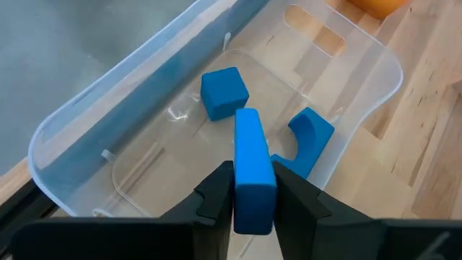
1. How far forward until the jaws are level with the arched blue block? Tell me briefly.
8.4 cm ahead.
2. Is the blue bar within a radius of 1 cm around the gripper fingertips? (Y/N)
N
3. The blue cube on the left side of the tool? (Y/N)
Y
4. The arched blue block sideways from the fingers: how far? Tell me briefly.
Around 5.1 cm to the right.
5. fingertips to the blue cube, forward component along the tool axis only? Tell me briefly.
8.1 cm.
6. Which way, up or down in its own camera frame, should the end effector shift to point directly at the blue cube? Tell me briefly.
Needs to go up.
